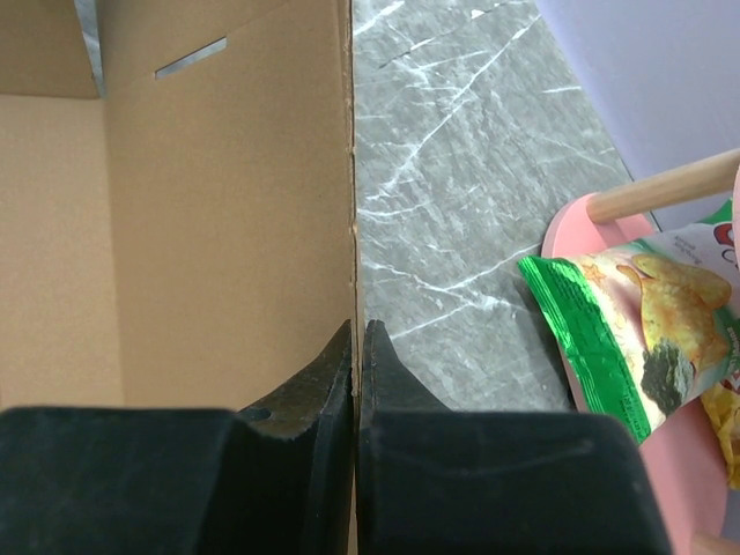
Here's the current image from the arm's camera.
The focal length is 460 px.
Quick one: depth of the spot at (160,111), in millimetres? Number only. 212
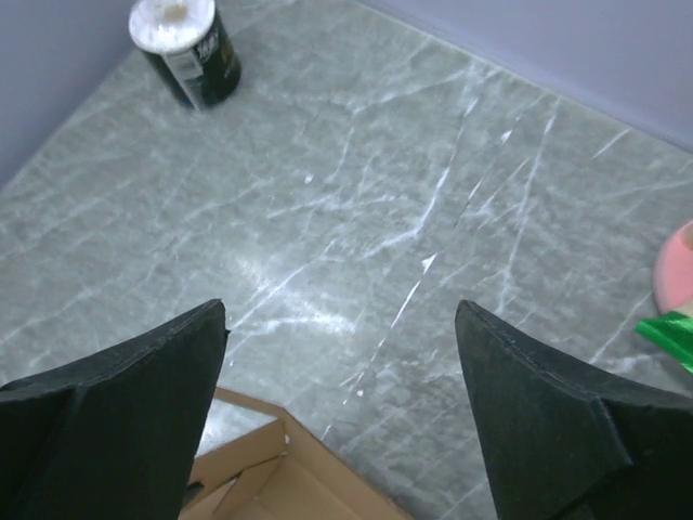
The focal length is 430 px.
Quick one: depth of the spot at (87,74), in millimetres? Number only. 586
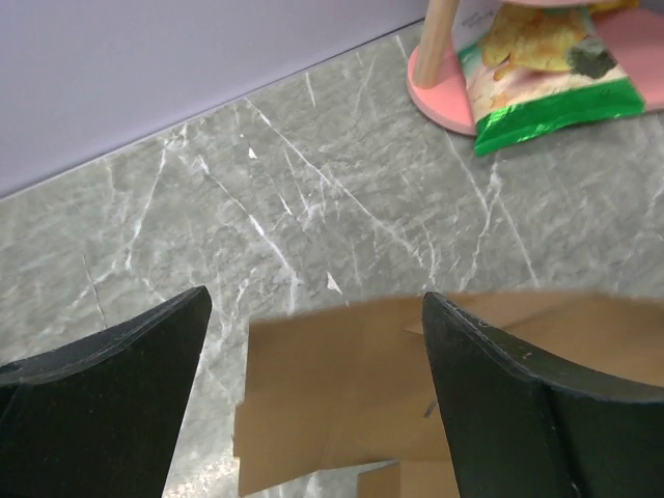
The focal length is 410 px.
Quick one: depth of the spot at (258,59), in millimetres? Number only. 527
